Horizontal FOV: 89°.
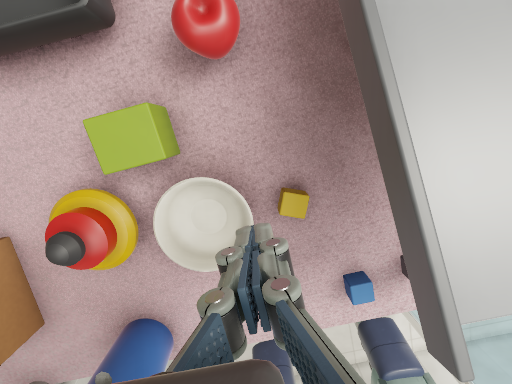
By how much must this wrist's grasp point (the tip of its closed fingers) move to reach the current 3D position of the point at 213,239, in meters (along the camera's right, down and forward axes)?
(-0.048, 0.015, 0.127)

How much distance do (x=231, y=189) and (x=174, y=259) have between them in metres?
0.095

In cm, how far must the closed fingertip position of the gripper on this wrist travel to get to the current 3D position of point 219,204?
12.9

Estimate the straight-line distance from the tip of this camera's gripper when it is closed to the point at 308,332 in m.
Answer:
0.089

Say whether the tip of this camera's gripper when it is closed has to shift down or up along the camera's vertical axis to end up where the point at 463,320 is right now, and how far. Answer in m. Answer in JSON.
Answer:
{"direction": "down", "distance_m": 0.041}

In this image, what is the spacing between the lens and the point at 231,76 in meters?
0.264

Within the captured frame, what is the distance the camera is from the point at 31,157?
0.281m

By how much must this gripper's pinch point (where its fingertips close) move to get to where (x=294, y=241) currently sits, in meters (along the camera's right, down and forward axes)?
(0.045, 0.019, 0.139)

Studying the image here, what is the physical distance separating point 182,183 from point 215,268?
94mm

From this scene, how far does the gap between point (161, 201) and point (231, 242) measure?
0.087 m

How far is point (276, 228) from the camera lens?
0.994ft

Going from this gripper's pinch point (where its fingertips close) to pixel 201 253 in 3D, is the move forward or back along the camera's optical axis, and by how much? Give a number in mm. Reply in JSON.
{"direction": "forward", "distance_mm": 121}

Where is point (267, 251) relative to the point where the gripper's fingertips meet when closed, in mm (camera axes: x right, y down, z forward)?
(6, -7, -29)

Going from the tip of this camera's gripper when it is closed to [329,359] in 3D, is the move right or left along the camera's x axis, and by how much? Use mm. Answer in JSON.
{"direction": "right", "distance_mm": 20}

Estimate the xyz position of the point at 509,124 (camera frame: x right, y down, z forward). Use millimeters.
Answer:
(161, -43, 166)

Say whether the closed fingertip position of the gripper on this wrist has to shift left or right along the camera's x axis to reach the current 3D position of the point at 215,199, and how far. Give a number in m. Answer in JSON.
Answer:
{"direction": "left", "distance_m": 0.044}

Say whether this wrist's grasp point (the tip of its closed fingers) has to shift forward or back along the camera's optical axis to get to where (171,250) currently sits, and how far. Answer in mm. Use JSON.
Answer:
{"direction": "forward", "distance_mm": 103}

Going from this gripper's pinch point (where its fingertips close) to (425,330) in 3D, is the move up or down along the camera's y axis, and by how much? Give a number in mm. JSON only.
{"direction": "down", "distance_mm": 40}

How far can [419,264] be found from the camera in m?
0.139

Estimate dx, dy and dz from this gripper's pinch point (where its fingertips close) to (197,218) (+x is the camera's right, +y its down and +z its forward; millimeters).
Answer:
(-65, -9, 124)
